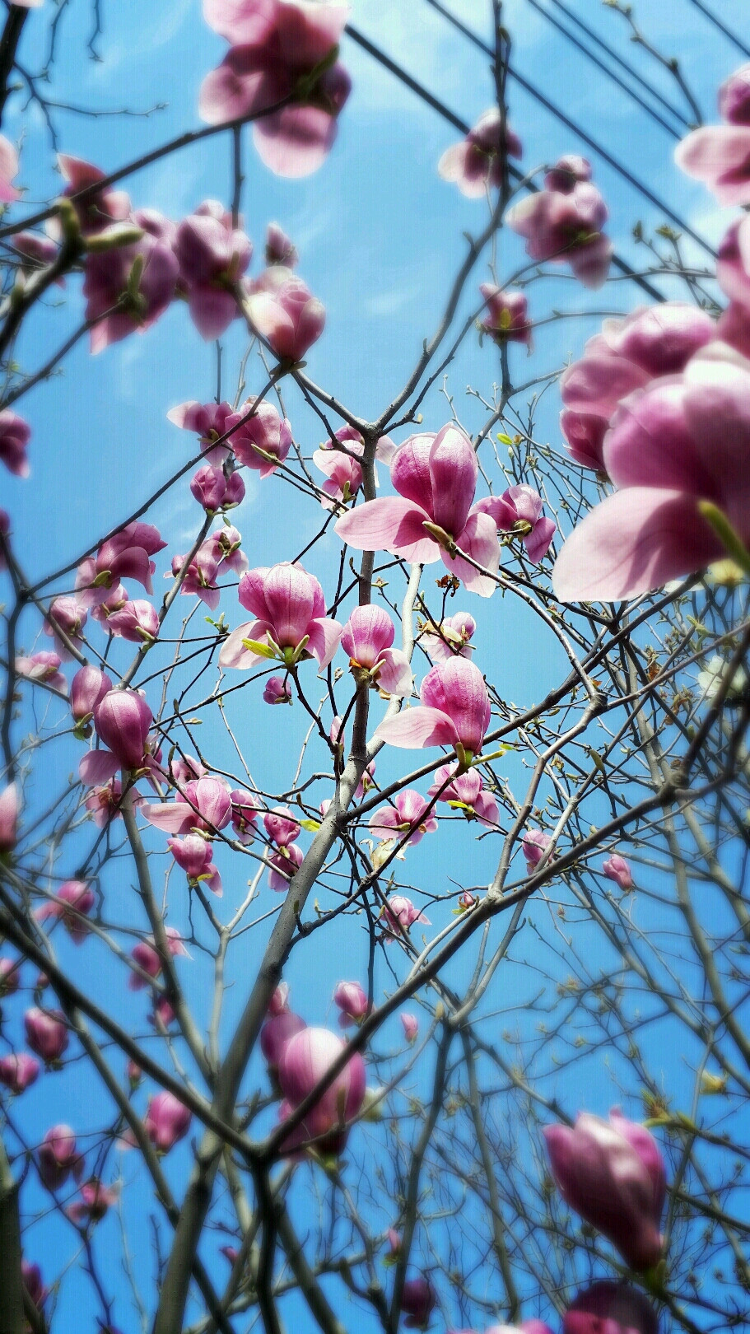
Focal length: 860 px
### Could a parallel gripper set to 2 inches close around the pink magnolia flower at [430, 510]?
No

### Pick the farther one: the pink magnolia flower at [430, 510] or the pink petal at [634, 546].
pink magnolia flower

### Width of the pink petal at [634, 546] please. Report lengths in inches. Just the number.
1.6

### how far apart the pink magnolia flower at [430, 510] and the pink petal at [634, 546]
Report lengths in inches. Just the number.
10.0

